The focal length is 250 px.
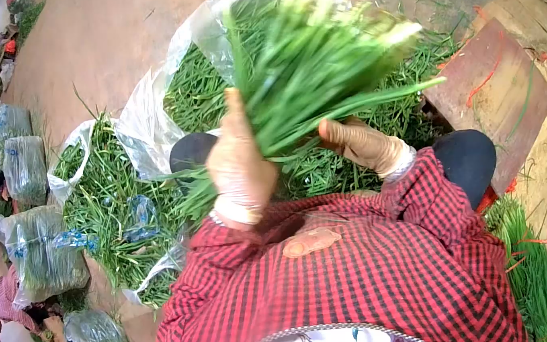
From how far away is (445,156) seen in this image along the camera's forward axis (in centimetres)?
37.9

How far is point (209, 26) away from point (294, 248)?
604 mm

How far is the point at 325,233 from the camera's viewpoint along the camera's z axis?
316 millimetres

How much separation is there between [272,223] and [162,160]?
0.359m

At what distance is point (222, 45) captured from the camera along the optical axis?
583 millimetres

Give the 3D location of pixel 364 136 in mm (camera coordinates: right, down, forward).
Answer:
(108, -41, 278)

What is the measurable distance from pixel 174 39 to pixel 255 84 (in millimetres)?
382

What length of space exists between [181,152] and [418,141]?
63.8cm

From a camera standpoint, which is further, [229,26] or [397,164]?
[229,26]

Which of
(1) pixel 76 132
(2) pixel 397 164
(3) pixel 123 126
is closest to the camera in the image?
(2) pixel 397 164

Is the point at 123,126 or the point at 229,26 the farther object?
the point at 229,26

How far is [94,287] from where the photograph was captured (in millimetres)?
1158

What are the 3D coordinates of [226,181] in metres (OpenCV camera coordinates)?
(-0.061, 0.014, 0.317)

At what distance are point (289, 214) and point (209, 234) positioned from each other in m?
0.188

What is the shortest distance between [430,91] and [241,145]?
457 mm

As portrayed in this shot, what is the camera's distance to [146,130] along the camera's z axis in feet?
1.618

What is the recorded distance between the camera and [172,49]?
0.520 meters

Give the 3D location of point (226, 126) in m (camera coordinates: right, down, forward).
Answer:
(-0.061, -0.057, 0.311)

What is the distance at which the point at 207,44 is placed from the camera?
1.817 feet

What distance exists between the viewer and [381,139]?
0.944 ft

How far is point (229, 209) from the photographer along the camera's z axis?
0.323 metres

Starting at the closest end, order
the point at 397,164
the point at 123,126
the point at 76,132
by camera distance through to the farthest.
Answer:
the point at 397,164
the point at 123,126
the point at 76,132

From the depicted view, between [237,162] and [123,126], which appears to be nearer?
[237,162]
